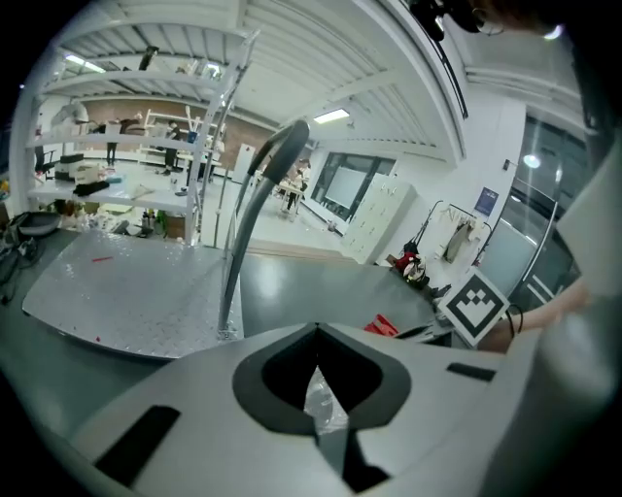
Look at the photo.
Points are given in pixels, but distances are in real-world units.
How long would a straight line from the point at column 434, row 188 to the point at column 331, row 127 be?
11.0 feet
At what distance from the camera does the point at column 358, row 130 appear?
10.4 feet
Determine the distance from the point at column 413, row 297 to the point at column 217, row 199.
13.7 feet
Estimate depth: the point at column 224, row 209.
8.5 feet
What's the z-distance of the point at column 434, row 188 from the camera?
7.3 feet
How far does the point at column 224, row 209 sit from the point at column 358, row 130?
12.5 feet
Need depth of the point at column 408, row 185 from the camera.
7.5 feet
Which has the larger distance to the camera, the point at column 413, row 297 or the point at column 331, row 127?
the point at column 331, row 127
